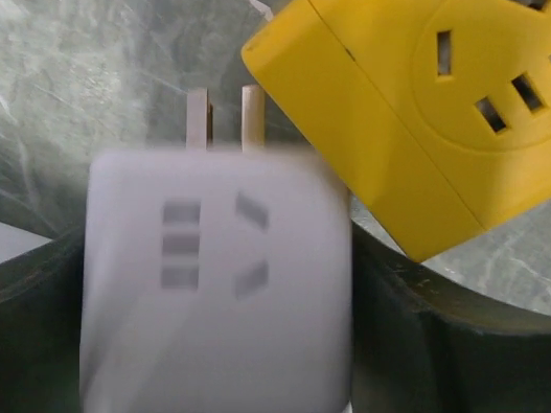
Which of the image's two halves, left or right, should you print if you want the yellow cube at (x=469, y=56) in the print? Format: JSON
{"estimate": "right"}
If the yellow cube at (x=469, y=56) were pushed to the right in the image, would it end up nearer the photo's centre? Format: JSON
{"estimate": "no"}
